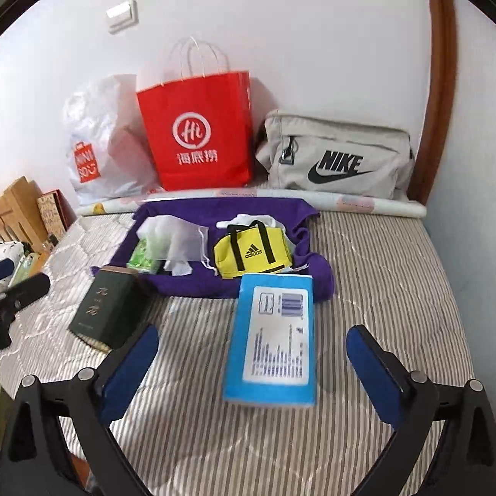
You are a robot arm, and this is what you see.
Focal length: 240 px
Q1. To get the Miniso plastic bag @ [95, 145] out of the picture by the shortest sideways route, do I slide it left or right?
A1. left

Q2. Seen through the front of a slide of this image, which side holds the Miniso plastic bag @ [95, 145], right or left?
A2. left

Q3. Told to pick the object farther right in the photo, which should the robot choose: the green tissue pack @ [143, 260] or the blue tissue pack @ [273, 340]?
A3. the blue tissue pack

